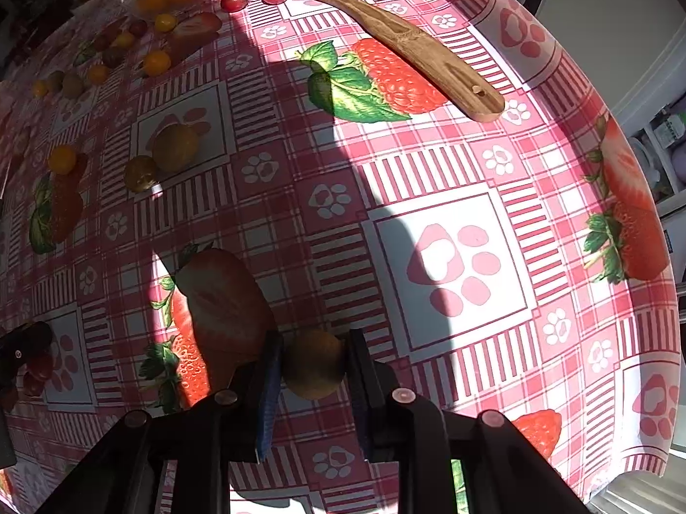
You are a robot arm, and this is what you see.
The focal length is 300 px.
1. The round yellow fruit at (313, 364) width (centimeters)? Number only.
2.3
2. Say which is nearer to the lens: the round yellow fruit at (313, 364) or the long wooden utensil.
round yellow fruit
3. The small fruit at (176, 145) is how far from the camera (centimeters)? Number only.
13.6
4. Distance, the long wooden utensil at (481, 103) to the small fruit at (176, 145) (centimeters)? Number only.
16.6
